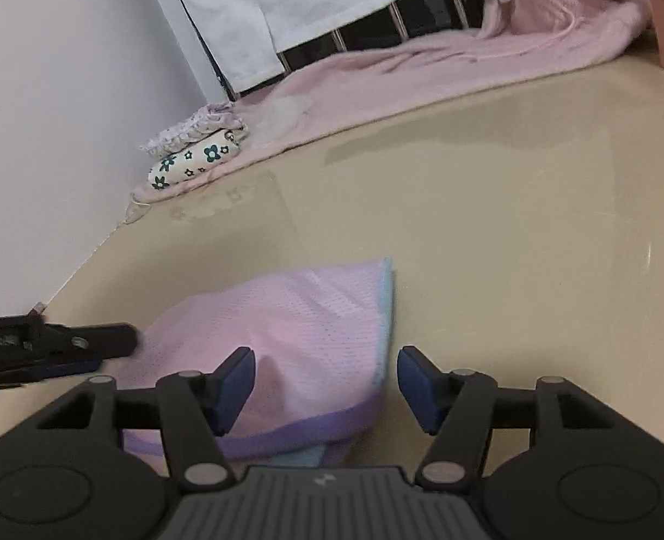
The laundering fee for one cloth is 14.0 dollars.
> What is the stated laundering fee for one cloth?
The stated laundering fee is 14.0 dollars.
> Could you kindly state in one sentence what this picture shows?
The picture shows a black gripper in front of a lilac-pink cloth on a beige surface, with more fabrics in the background.
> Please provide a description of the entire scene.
A pinkish-lilac cloth with a purple band and light blue edging lies on a smooth beige surface, just beyond a black gripper. Farther back, a long piece of pink fabric lies near a white cloth with a green floral print, and white fabric hangs in front of a dark structure with metal bars. A pale wall is visible on the left.
> What's the length of the vector from point <209, 107> to the purple hem at <310, 430>? Reply in plain English.
approx 23 inches
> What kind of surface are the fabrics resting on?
A smooth beige surface.
